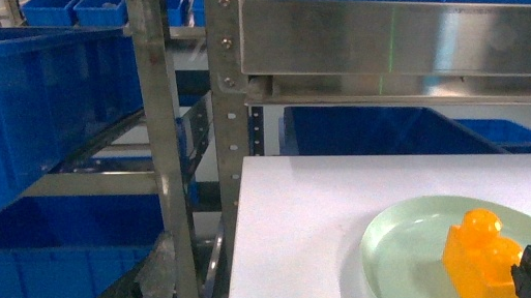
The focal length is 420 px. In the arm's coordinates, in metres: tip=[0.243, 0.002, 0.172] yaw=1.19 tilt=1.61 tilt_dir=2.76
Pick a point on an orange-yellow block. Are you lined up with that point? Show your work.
Orange-yellow block: pixel (478, 257)
Going straight down, the gripper lands: below the image
Error right in the image ≈ 0.113 m
Error up in the image ≈ 0.145 m
Image right, in the arm's axes = (cos(yaw), sin(yaw)) = (cos(1.19), sin(1.19)) = (0.372, 0.928)
Image up, in the arm's axes = (-sin(yaw), cos(yaw)) = (-0.928, 0.372)
Move = error right * image right + error up * image up = 0.113 * (0.372, 0.928) + 0.145 * (-0.928, 0.372) = (-0.093, 0.159) m
Goal = tip + move = (0.243, 0.002) + (-0.093, 0.159) = (0.150, 0.161) m
Length of the move = sqrt((-0.093)^2 + 0.159^2) = 0.184 m
Lined up (within 0.02 m)? 0.184 >= 0.02, so no
